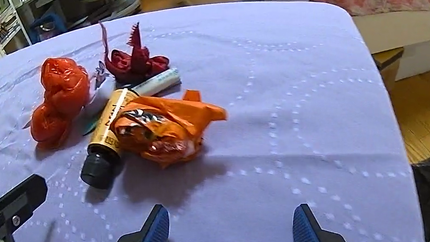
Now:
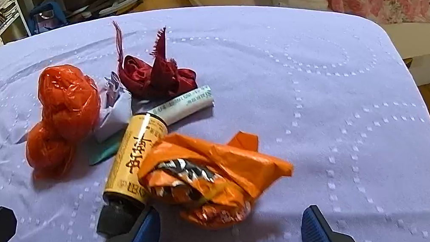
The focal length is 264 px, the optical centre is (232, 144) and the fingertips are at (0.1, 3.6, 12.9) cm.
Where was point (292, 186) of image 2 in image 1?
[237, 136]
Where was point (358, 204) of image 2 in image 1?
[295, 148]
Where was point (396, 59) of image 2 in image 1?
[352, 34]
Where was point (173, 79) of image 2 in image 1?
[147, 64]
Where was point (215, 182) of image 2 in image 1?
[162, 123]
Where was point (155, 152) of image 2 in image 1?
[122, 108]
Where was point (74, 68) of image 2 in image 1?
[69, 59]
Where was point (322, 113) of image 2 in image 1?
[272, 80]
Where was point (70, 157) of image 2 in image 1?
[66, 129]
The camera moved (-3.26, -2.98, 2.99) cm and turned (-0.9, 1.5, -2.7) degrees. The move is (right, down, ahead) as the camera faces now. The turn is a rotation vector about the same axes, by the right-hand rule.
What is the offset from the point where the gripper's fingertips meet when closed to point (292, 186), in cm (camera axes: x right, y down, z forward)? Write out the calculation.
Match in image 1: (237, 136)
Lens distortion: small
Without the rotation = (237, 136) rotated by (0.9, -1.5, 2.7) degrees = (231, 132)
Parallax in x = 231 - 292 = -61 px
Pixels from centre = 231 - 232 = -1 px
Depth = (focal length * move right - pixels from centre * move ahead) / parallax = (264 * (-3.26) - (-1) * 2.99) / (-61) = (-860.64 - (-2.99)) / (-61) = -857.65 / (-61) = 14.1 cm
Right of the camera = (x - centre x) * depth / focal length = (292 - 232) * 14.1 / 264 = 3.2 cm
Down from the camera = (y - centre y) * depth / focal length = (186 - 144) * 14.1 / 264 = 2.2 cm
Offset = (right, down, depth) - fingertips = (3.2, 2.2, 14.1) - (0.1, 3.6, 12.9) = (3.1, -1.4, 1.2) cm
Between the fingers? maybe
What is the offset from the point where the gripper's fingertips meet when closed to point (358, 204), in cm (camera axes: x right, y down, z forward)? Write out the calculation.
Match in image 1: (295, 148)
Lens distortion: too large to triangulate
Estimated depth: about 12.3 cm
Right of the camera: about 6.5 cm
Down from the camera: about 3.1 cm
Offset = (right, down, depth) - fingertips = (6.5, 3.1, 12.3) - (0.1, 3.6, 12.9) = (6.4, -0.5, -0.6) cm
Between the fingers? no
